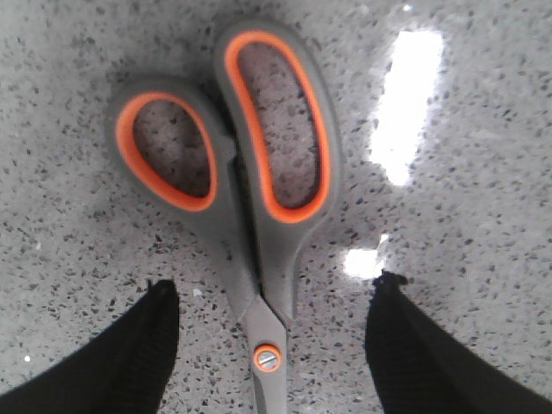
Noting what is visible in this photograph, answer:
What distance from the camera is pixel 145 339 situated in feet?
0.28

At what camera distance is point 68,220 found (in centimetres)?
16.8

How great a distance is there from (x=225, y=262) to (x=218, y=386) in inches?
2.31

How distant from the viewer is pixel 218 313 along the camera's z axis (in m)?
0.17

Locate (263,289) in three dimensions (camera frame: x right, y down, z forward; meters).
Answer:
(-0.005, 0.031, 0.162)

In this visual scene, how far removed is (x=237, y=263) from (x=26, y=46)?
0.353ft

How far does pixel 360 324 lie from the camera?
17.1cm

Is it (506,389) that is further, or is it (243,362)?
(243,362)

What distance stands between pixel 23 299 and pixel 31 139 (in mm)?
66

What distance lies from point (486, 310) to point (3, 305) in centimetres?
19.0

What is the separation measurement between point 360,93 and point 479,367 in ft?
0.32

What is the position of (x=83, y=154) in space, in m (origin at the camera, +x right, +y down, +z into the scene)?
(-0.072, -0.020, 0.161)

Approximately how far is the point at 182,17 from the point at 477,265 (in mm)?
137

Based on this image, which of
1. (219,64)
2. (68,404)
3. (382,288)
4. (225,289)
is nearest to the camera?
(68,404)

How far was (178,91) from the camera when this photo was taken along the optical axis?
0.14 m

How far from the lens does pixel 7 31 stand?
0.15 metres

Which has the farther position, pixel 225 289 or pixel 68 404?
pixel 225 289

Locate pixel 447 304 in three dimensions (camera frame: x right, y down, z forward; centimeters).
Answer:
(6.4, 3.7, 16.5)

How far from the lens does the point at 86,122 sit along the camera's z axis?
0.520 feet

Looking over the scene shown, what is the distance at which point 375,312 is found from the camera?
0.364 ft

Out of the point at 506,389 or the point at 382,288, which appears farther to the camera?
the point at 382,288

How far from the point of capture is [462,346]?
0.282 ft

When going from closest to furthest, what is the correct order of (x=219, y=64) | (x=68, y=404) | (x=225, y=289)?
(x=68, y=404), (x=219, y=64), (x=225, y=289)
